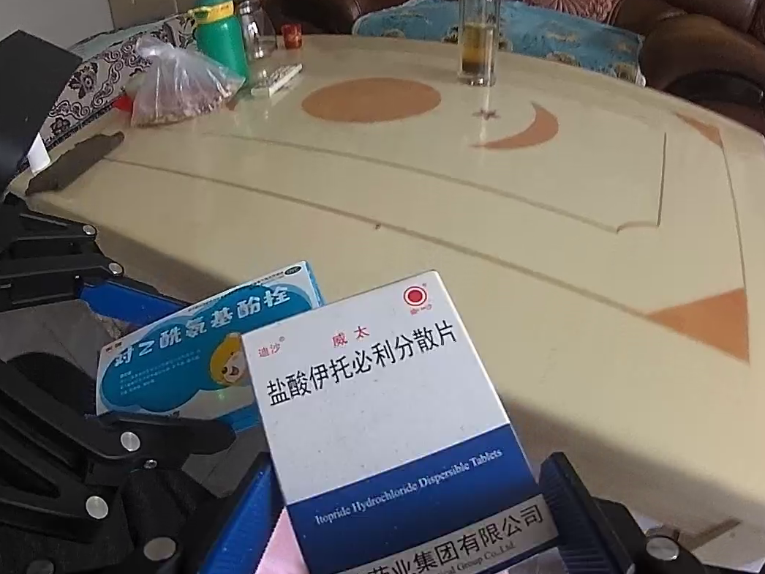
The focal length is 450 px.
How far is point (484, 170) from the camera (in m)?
0.450
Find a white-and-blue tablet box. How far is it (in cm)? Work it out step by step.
Pixel: (387, 422)
Edges: (280, 488), (503, 408)
Apparent span = √((503 − 280)² + (488 − 408)²) = 237 px
Real span ≈ 5.9 cm
Depth = focal length × real span / apparent span = 450 × 5.9 / 237 = 11.2 cm
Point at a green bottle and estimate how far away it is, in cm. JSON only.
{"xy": [219, 33], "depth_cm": 57.7}
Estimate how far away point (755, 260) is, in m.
0.366
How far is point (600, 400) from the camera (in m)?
0.275
